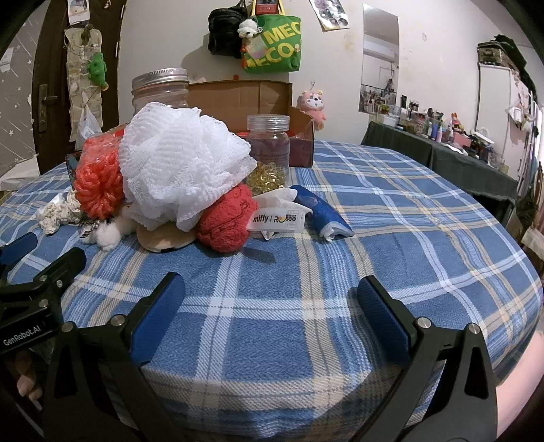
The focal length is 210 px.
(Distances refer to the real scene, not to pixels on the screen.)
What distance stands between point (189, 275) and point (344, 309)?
0.293 feet

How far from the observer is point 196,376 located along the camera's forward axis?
0.063 metres

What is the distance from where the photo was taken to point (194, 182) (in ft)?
0.365

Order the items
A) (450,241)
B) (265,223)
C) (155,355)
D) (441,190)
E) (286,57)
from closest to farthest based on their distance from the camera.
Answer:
(155,355) → (265,223) → (450,241) → (441,190) → (286,57)

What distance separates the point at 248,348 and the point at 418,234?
165mm

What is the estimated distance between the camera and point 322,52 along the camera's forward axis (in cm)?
101.2

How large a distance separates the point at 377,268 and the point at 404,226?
0.073 meters

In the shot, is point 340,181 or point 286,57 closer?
point 340,181

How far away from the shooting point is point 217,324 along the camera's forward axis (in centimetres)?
8.8

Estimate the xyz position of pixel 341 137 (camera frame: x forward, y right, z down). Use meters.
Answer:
(1.318, 0.489, -0.549)

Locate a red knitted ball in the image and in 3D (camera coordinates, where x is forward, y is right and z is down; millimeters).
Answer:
[226, 221], at (124, -26, 3)

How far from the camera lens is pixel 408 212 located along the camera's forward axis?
18.9 cm

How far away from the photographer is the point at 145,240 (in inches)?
5.13

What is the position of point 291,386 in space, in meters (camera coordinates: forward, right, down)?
(0.062, 0.008, 0.067)

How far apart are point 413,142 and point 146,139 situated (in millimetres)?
1063

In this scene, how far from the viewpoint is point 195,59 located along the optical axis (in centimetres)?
102.9

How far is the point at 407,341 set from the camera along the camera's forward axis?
5.4 cm

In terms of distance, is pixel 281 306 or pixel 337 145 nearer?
pixel 281 306
